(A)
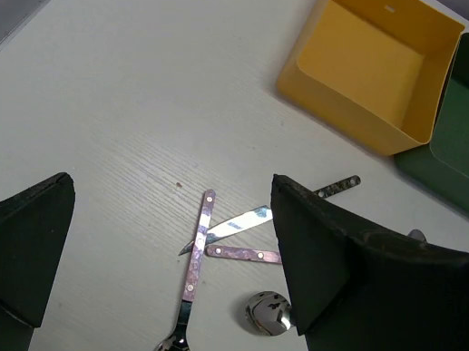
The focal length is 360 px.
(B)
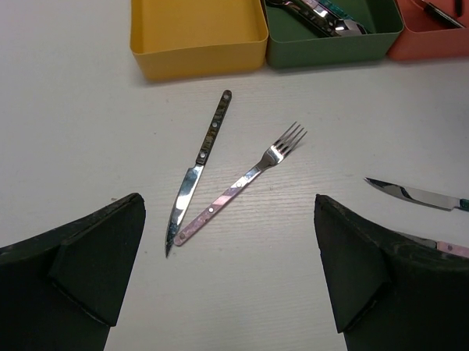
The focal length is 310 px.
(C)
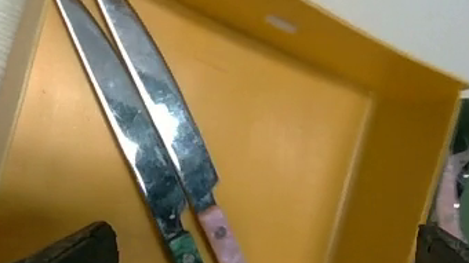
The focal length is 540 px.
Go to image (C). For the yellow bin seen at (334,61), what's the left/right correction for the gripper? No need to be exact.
3 centimetres right
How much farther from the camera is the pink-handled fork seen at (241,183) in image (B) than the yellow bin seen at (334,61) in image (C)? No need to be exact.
13 centimetres
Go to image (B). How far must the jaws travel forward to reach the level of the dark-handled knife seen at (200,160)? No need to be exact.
approximately 17 centimetres
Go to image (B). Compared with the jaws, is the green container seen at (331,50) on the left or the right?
right
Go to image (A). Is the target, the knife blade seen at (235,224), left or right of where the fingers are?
right
